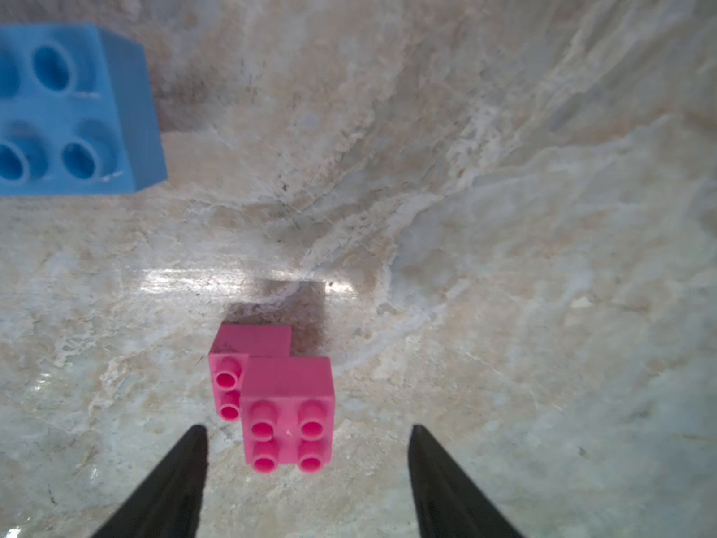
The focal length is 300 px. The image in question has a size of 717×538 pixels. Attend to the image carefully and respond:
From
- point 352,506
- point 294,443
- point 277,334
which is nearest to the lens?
point 294,443

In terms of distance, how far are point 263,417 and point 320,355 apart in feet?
0.157

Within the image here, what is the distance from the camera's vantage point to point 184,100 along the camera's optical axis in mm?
91

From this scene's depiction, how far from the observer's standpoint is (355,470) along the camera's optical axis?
17.5 cm

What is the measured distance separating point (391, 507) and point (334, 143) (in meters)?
0.201

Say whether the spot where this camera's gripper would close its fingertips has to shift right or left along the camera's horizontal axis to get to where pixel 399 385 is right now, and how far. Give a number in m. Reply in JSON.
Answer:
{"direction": "right", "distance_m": 0.033}

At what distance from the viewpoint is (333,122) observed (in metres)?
0.101

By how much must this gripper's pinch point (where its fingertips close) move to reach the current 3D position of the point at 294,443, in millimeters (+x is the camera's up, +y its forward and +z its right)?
(-6, 8, -8)

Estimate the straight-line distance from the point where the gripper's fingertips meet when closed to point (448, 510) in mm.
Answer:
40

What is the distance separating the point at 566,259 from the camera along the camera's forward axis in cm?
13.5

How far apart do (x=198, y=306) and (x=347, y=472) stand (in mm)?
125

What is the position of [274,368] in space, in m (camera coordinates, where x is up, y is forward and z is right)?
(-0.033, 0.104, -0.030)

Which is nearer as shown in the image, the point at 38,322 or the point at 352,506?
the point at 38,322

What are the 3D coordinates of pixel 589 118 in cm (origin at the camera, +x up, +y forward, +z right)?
(4.7, 11.4, 7.6)

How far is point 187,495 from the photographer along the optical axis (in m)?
0.074

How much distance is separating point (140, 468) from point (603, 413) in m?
0.251

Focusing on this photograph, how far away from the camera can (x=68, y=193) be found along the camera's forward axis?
2.42 inches

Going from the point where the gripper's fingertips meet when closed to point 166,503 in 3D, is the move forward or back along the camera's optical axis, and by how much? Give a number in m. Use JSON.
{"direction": "back", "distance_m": 0.031}

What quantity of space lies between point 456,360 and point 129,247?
0.489 ft

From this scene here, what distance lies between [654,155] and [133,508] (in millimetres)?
184

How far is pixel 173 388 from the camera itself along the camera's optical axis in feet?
0.447

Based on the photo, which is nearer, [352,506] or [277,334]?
[277,334]

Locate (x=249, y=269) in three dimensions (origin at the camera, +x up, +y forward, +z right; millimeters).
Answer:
(0, 117, -45)

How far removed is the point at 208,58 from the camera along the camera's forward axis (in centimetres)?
8.8

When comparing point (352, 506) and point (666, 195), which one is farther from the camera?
point (352, 506)

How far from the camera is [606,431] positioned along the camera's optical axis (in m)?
0.181

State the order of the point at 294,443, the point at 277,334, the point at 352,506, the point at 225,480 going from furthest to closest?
the point at 352,506
the point at 225,480
the point at 277,334
the point at 294,443
